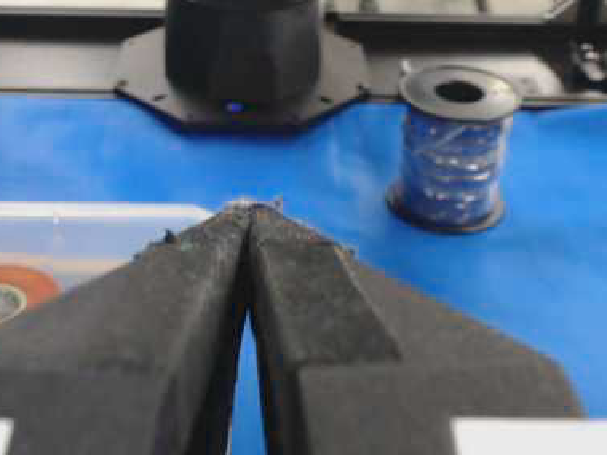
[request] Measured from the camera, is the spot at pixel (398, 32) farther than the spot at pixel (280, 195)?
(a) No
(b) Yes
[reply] (b)
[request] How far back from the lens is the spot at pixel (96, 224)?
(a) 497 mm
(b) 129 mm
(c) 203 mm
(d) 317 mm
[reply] (a)
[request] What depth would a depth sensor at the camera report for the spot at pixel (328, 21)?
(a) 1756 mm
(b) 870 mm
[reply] (b)
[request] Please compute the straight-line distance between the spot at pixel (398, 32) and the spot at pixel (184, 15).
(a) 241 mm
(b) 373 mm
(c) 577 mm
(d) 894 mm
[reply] (a)
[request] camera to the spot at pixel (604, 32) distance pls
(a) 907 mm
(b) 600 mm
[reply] (a)
